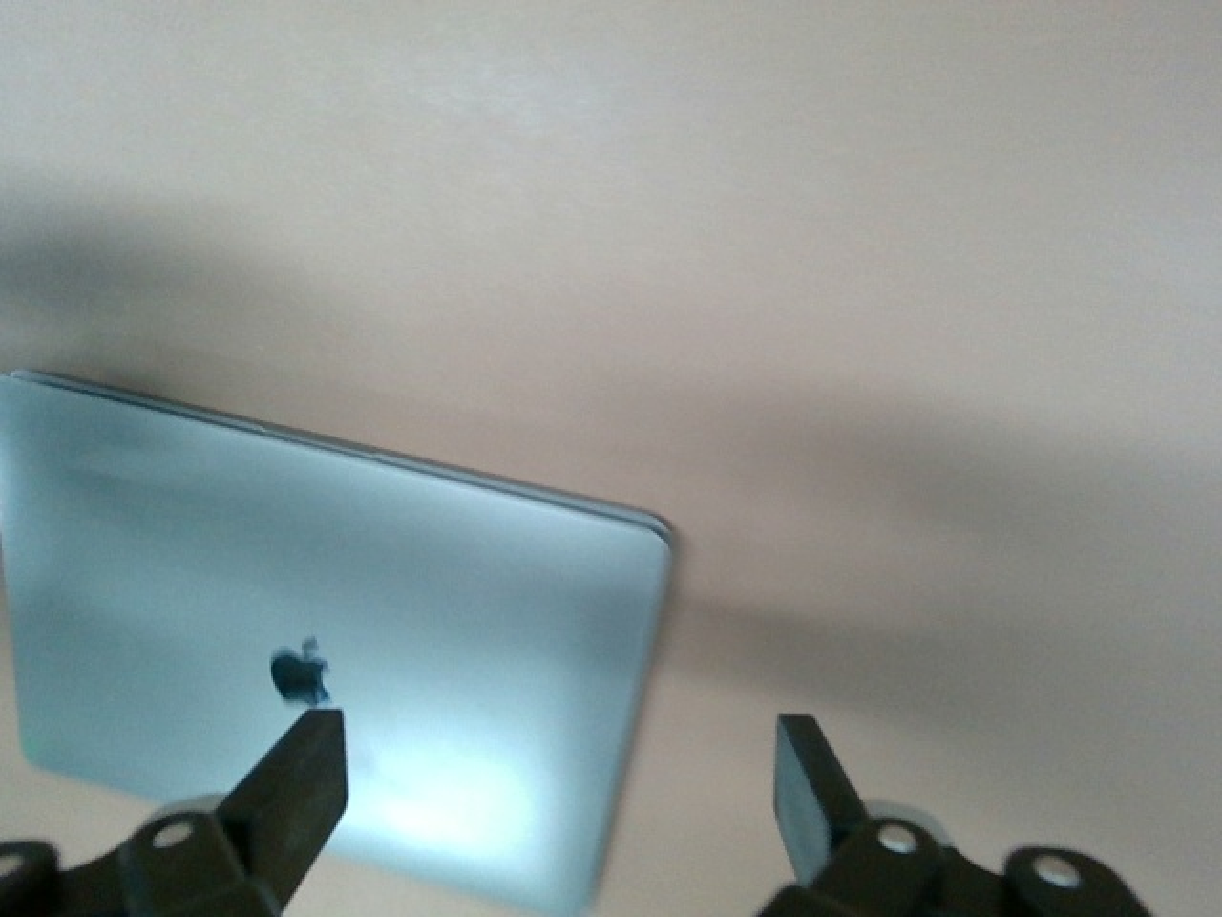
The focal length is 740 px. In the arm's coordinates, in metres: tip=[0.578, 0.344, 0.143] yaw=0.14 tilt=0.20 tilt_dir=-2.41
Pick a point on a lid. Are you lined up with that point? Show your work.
Lid: at (346, 612)
Where the gripper would land: (642, 532)
Offset right in the image ≈ -0.133 m
Offset up in the image ≈ -0.044 m
Image right, in the arm's axes = (cos(yaw), sin(yaw)) = (cos(0.14), sin(0.14)) = (0.990, 0.140)
Image up, in the arm's axes = (-sin(yaw), cos(yaw)) = (-0.140, 0.990)
Move = offset right × image right + offset up × image up = -0.133 × (0.990, 0.140) + (-0.044) × (-0.140, 0.990) = (-0.126, -0.062) m
Target = tip + move = (0.578, 0.344) + (-0.126, -0.062) = (0.452, 0.282) m
Distance to move = √((-0.126)² + (-0.062)²) = 0.140 m
Lined up (within 0.02 m)? 0.140 ≥ 0.02, so no
